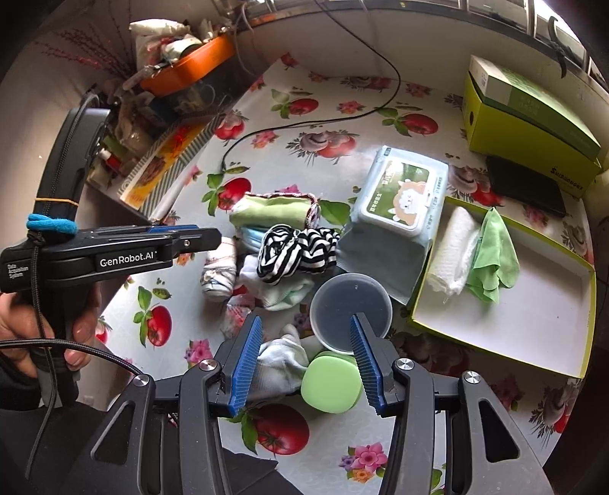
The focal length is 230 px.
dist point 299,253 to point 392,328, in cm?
That's roughly 12.6 centimeters.
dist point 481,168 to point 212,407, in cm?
That's roughly 41.5 centimeters.
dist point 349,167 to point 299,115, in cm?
That's roughly 19.9 centimeters.
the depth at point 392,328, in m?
Point 392,328 sits about 0.229 meters away.
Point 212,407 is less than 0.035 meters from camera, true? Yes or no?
no
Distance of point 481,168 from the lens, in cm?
Maybe 26.7 centimeters.
